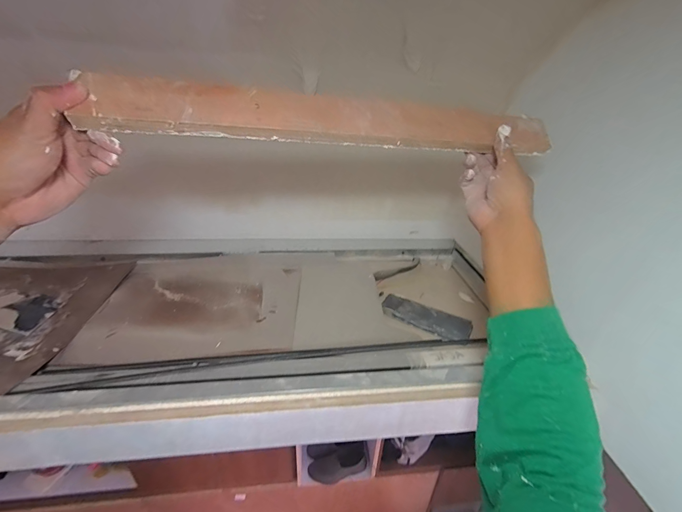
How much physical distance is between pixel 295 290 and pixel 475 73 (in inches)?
21.98

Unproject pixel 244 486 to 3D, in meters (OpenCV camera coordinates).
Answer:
(-0.424, 1.017, 1.358)

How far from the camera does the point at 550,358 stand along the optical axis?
0.292 meters

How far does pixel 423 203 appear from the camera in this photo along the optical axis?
80.5 centimetres

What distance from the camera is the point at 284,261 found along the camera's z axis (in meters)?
0.807

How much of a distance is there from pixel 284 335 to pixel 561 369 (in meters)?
0.429

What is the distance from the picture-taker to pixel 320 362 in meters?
0.513

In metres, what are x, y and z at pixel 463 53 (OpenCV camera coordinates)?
(0.224, -0.370, 0.563)

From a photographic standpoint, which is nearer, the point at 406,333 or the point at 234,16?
the point at 234,16

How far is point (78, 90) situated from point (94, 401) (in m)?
0.372

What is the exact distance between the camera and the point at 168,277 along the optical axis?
0.721 m

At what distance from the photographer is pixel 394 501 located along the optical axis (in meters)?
1.545

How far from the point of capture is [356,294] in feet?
2.275

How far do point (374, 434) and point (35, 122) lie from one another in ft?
1.683

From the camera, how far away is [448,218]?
82.8 cm

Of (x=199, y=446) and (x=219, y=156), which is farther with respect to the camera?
(x=219, y=156)

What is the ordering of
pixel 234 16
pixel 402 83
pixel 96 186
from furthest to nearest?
pixel 96 186
pixel 402 83
pixel 234 16

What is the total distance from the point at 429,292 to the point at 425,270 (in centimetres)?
9.6

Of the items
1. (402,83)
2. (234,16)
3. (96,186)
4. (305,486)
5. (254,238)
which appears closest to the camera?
(234,16)

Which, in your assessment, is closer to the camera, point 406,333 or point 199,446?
point 199,446

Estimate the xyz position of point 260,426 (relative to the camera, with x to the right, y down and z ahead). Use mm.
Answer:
(-109, 230, 413)

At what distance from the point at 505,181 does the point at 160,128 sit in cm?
36.7

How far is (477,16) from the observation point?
530 millimetres
